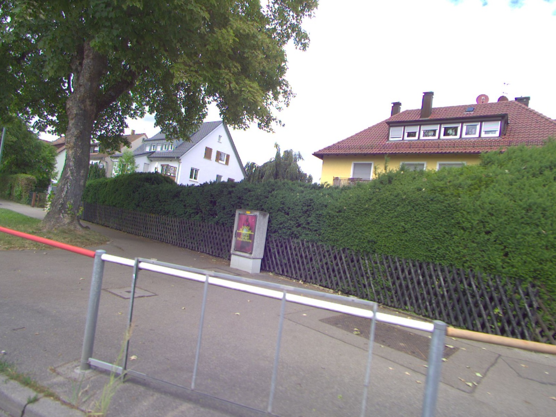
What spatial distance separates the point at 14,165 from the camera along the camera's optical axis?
3268cm

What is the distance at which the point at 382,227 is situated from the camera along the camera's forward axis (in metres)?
6.58

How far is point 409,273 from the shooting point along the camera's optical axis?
630 centimetres

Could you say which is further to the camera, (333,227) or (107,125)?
(107,125)

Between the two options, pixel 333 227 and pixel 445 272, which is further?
pixel 333 227

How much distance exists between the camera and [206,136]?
3965cm

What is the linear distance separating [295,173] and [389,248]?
4121 centimetres

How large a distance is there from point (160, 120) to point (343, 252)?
39.6ft

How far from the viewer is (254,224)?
809cm

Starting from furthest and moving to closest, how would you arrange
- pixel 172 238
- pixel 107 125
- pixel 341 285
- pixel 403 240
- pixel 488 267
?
1. pixel 107 125
2. pixel 172 238
3. pixel 341 285
4. pixel 403 240
5. pixel 488 267

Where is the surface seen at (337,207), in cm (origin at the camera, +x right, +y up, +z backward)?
(128, 1, -732)

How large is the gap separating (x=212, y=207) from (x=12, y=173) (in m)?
30.3

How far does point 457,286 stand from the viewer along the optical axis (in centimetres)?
558

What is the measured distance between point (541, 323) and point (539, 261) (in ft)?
2.84

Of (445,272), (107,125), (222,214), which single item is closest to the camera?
(445,272)

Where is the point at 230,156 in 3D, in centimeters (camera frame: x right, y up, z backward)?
(-591, 619, -4289)

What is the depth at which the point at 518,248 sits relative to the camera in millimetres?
5094

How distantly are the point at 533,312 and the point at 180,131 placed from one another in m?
15.6

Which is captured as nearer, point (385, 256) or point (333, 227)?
point (385, 256)

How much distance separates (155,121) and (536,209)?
1503cm

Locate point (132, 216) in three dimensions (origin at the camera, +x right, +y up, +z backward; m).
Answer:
(-5.72, -0.31, -13.55)

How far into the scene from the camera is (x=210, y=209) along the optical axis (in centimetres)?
1061

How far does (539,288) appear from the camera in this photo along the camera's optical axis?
487 cm
